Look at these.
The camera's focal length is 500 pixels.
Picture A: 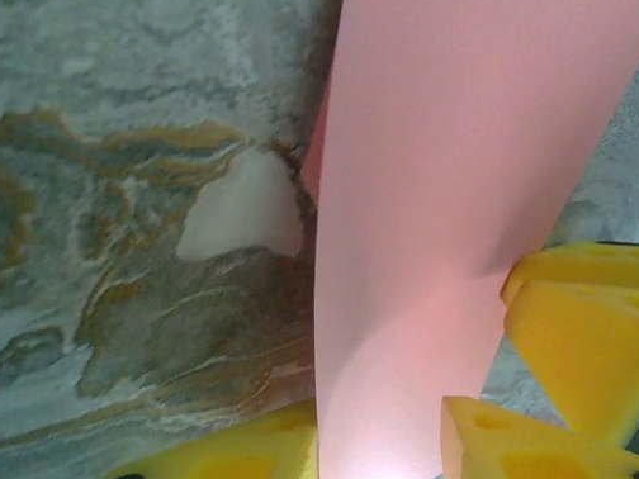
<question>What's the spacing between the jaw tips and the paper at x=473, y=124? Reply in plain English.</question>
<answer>61 millimetres in a straight line.</answer>
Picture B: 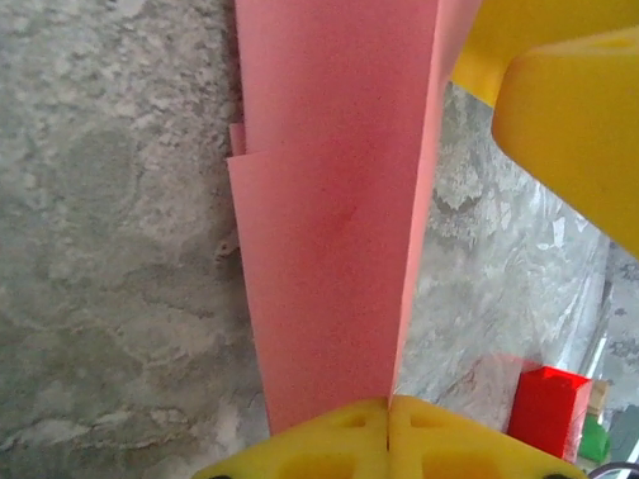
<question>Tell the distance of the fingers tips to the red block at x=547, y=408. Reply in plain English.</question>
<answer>The gap is 214 millimetres.</answer>
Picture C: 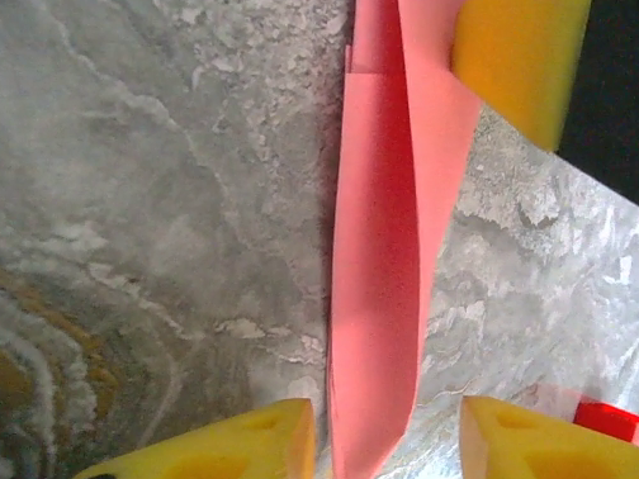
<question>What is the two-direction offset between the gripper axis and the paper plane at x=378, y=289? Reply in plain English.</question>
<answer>Just 1 millimetre to the left and 14 millimetres up.</answer>
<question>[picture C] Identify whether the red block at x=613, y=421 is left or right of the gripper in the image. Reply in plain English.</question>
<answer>Right, judging by the image.</answer>
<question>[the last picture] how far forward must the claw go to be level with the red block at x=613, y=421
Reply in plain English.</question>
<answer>Approximately 140 millimetres.</answer>
